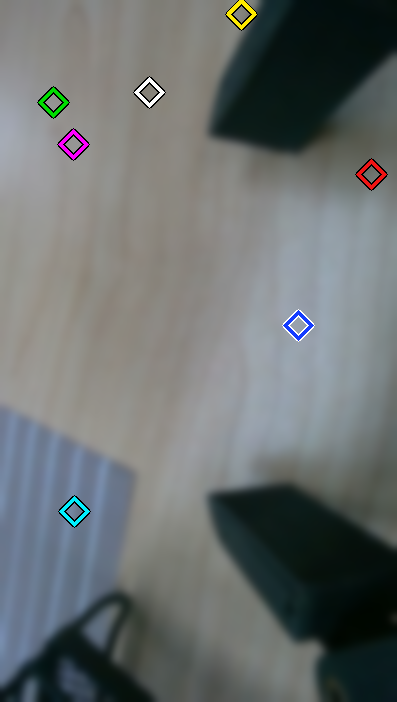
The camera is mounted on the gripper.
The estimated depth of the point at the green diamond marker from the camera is 136 mm.
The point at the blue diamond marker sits 96 mm from the camera.
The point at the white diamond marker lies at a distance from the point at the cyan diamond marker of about 148 mm.
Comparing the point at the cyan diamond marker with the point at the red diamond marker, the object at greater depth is the point at the cyan diamond marker.
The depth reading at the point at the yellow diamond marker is 102 mm.
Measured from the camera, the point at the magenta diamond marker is 132 mm away.
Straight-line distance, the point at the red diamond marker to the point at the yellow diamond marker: 63 mm.
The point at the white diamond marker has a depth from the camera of 117 mm.
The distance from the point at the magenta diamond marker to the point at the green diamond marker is 22 mm.
